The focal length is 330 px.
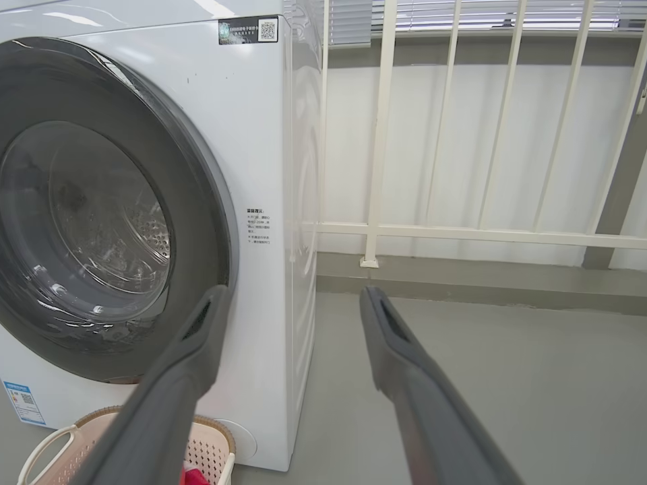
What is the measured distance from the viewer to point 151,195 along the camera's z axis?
1.501 feet

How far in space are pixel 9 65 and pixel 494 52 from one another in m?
1.40

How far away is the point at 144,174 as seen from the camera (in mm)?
405

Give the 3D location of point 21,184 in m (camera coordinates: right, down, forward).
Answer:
(-0.487, -0.096, 0.481)

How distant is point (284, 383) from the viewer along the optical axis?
1.672 feet

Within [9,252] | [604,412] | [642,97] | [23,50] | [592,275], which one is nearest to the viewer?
[23,50]

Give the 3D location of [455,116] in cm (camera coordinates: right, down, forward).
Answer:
(48.3, -46.5, 132.8)

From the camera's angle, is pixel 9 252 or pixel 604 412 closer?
pixel 9 252

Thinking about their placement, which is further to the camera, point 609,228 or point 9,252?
point 609,228

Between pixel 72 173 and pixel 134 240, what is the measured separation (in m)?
0.14

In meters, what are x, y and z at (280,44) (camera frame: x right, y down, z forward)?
(-0.048, -0.217, 0.374)

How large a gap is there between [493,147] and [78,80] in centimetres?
129.3

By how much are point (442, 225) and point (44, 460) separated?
142.6 cm

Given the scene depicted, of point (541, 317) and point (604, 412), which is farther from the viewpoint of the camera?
point (541, 317)

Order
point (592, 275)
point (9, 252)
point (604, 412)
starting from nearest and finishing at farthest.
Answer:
point (9, 252) → point (604, 412) → point (592, 275)

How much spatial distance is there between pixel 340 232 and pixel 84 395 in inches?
41.93

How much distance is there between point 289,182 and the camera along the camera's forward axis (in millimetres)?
440

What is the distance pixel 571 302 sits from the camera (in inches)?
50.57

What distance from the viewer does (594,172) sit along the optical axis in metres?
1.37

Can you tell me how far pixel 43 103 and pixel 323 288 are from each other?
1083 millimetres

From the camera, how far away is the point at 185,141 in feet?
1.21

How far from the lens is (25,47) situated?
34.7cm

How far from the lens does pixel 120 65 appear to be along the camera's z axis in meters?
0.36
